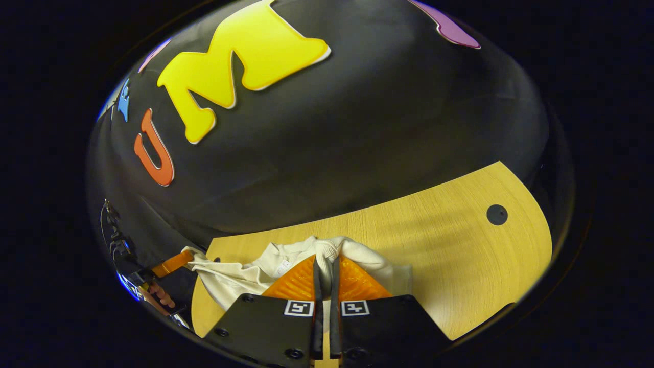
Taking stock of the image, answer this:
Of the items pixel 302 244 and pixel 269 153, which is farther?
pixel 302 244

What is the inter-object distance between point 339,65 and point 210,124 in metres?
0.280

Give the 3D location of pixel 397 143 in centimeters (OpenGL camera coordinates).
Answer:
(12.7, 9.3, -27.1)

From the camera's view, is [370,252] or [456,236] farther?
[456,236]

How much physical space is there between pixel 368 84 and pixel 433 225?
0.310 m

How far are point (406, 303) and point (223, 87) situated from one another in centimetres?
39.2

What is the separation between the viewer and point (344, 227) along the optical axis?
366 mm

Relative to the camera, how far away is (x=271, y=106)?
23.6cm

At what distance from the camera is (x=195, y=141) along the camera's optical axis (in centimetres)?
27.3

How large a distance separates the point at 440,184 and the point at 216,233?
2.725 ft

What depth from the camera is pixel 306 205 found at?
396 millimetres

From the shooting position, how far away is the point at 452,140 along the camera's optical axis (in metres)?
0.248

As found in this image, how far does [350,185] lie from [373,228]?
4.55 inches

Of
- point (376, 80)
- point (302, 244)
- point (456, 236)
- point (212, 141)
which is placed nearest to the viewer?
point (376, 80)

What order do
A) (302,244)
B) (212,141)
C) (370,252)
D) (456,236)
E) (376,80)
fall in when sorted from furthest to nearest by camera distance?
1. (302,244)
2. (212,141)
3. (456,236)
4. (376,80)
5. (370,252)

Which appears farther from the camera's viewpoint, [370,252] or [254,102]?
[254,102]

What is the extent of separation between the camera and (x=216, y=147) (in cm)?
29.2

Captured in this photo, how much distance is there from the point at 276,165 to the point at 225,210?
0.278m

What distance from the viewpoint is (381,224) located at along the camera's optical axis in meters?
0.327

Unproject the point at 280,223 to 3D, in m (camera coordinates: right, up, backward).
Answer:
(-0.139, -0.117, -0.456)

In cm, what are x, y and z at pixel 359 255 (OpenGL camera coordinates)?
(2.8, -6.8, -13.4)

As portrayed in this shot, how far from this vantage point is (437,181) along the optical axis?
0.322 meters

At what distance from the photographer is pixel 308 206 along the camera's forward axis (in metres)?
0.398
